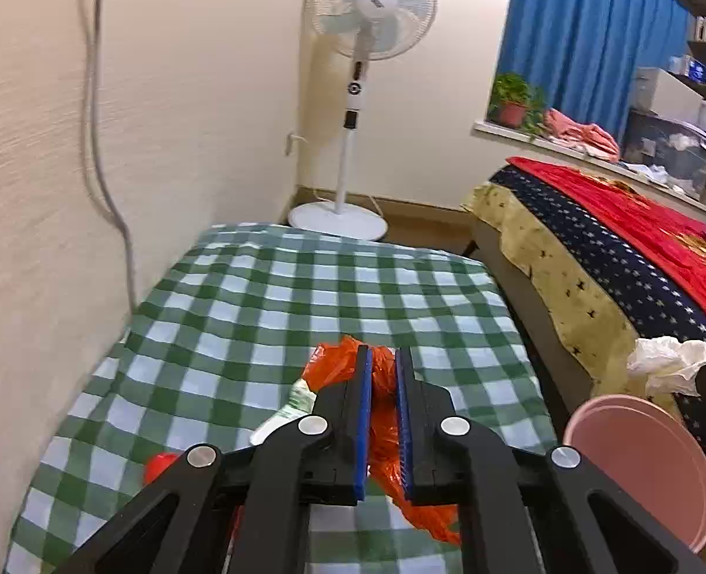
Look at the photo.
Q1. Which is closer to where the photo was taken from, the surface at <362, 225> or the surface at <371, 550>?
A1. The surface at <371, 550>.

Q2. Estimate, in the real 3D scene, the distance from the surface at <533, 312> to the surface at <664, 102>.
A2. About 209.5 cm.

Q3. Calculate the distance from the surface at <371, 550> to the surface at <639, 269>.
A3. About 55.5 cm.

